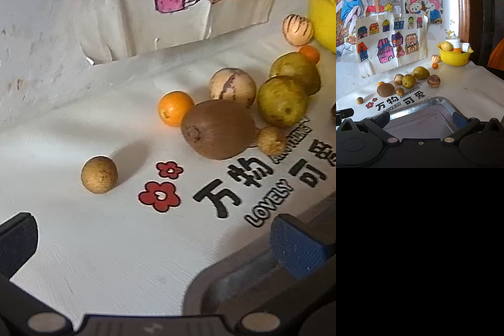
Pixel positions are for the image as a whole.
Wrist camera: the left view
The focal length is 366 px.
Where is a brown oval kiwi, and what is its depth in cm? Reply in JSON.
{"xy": [218, 129], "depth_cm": 29.2}
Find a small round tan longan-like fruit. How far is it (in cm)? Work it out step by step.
Position in the image: (99, 174)
Edges: (80, 175), (118, 175)
Size in the image = 118 - 80 = 38 px
Actual size ≈ 2.8 cm
Distance from the camera = focal length × actual size / size in the image = 366 × 2.8 / 38 = 27.0 cm
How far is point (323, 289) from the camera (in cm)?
6.7
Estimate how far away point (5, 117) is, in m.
0.31
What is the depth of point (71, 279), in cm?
20.9
